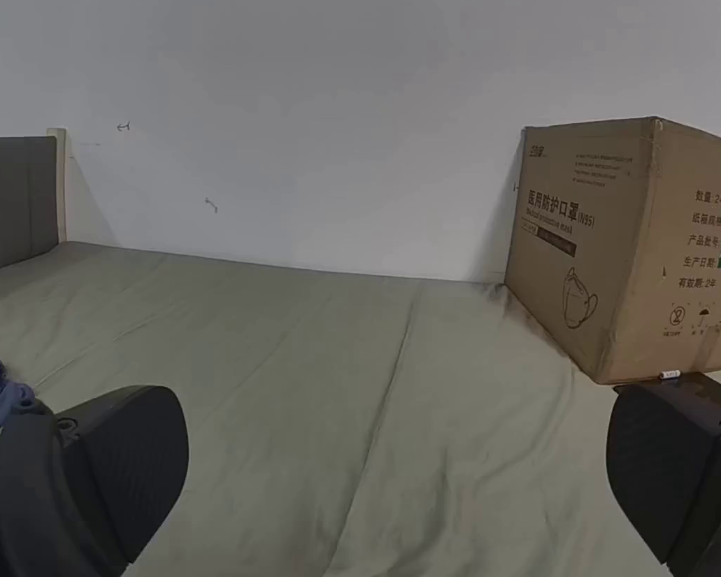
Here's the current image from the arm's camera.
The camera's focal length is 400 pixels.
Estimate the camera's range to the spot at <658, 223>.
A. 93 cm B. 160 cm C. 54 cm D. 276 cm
C

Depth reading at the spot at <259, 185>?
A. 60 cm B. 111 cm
B

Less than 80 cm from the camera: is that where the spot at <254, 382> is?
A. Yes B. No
A

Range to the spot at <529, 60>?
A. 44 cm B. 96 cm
B

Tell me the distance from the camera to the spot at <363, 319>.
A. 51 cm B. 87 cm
B

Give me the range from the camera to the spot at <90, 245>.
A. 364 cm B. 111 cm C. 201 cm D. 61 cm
B

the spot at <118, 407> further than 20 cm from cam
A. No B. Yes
A

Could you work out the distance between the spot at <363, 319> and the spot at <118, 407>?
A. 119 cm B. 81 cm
B

